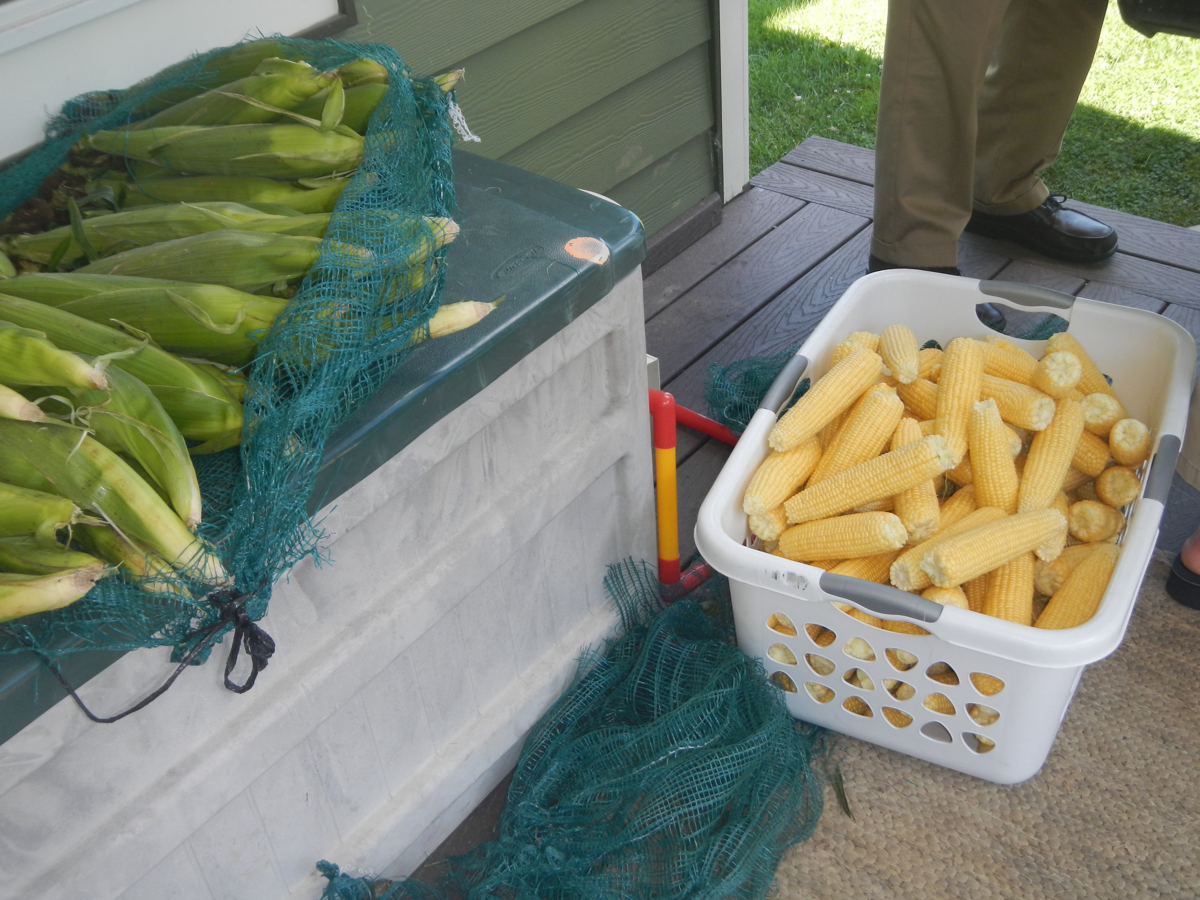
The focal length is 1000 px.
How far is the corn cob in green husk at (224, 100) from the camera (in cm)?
122.0
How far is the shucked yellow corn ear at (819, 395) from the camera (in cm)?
156.9
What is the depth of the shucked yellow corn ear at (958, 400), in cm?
158.4
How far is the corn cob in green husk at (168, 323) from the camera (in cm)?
97.9
